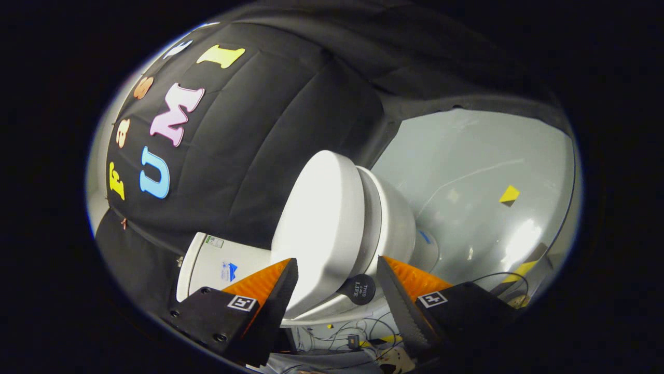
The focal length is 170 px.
The nearer to the camera, of the bowl @ 425,249 and the white tank @ 218,265, is the bowl.
The image puts the seat @ 386,218 at a depth of 18 centimeters.
The camera's distance to pixel 235,256 comes out to 38 centimeters.
Relative to the camera, the black quilted booth wall @ 249,156 sits at a depth of 66 centimeters.
